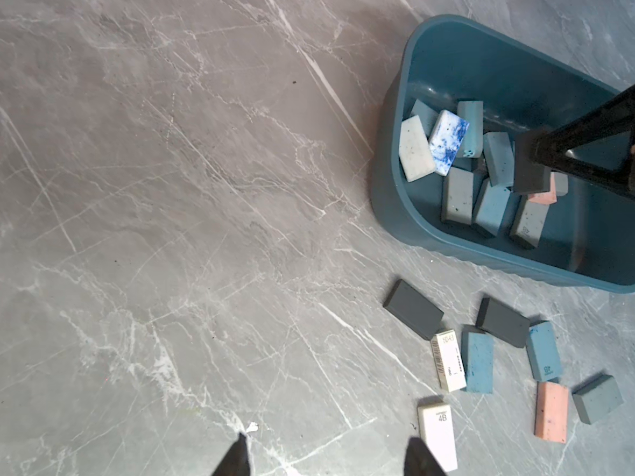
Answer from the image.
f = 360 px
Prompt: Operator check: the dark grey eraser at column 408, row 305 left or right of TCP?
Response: Right

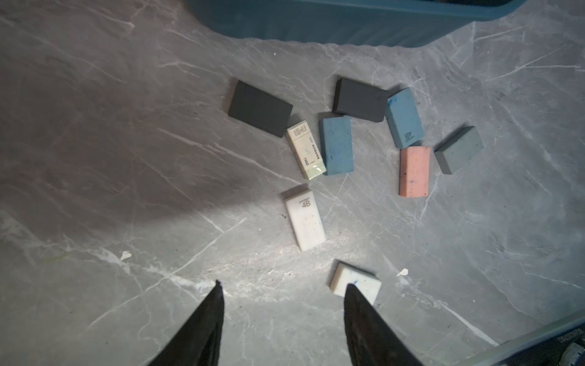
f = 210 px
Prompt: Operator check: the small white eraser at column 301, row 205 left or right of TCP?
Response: Right

